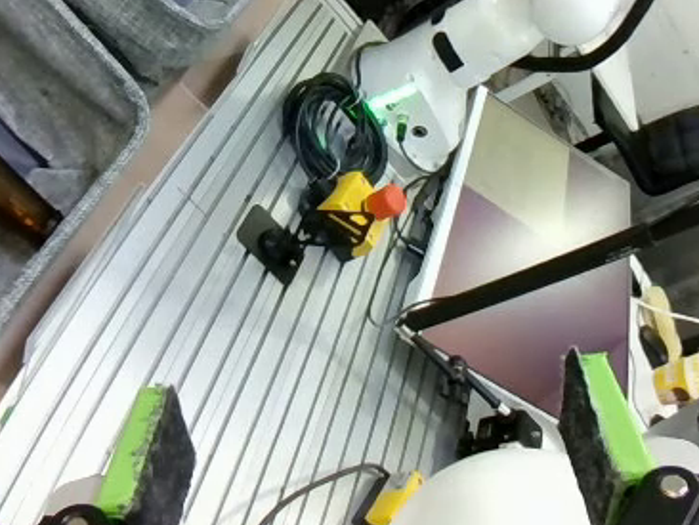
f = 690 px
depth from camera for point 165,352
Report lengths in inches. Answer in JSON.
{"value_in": 23.9}
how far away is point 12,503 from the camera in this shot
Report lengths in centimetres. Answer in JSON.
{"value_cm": 44.9}
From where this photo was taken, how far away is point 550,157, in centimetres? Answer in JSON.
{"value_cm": 117.0}
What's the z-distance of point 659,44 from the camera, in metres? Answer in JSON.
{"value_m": 3.088}
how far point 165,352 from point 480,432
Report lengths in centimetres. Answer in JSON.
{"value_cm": 45.2}
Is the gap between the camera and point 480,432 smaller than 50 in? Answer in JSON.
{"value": true}
